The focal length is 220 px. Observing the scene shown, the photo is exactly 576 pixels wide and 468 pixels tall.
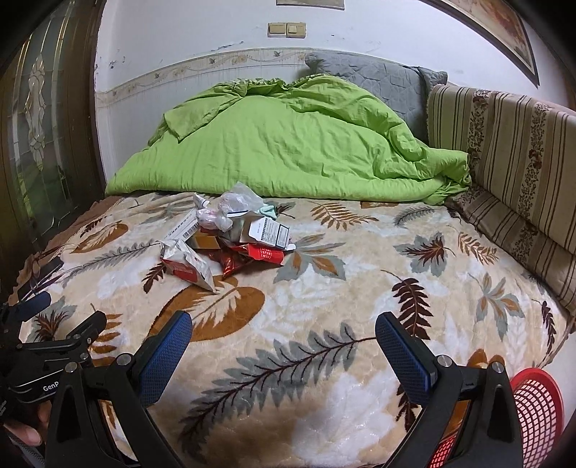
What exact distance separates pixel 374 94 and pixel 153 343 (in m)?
0.988

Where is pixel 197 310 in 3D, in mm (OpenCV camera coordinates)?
(-109, 78, 254)

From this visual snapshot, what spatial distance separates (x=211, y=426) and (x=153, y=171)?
2.237 ft

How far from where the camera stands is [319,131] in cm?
64.9

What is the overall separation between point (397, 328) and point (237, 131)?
0.689 m

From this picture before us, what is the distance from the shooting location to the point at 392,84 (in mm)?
650

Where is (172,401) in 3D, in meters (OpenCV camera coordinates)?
(-0.108, 0.147, 0.155)

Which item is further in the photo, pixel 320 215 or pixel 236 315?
pixel 320 215

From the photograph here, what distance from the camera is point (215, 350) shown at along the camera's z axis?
0.209 metres

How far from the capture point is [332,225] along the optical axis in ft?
1.512

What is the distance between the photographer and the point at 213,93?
0.652m

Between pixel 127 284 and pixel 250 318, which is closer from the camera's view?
pixel 250 318

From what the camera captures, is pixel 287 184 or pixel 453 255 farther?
pixel 287 184

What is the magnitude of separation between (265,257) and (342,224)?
22.9 cm

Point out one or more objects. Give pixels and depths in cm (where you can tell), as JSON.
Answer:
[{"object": "cream wrapper", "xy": [187, 266], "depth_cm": 28.2}, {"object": "small white carton", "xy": [266, 232], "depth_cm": 29.0}, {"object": "grey pillow", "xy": [374, 83], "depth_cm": 65.6}, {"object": "red mesh basket", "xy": [536, 407]}]

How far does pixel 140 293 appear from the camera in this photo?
26.6cm

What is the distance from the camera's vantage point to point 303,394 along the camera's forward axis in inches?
6.77

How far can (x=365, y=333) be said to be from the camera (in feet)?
0.746
